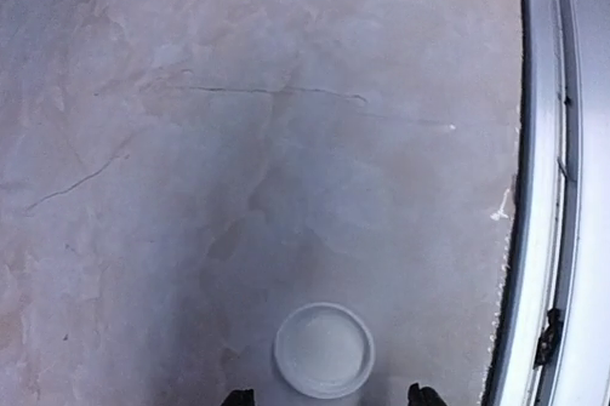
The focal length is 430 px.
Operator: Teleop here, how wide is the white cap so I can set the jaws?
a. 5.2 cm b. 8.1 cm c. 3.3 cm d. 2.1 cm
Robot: c. 3.3 cm
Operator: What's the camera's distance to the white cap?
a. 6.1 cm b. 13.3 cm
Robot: b. 13.3 cm
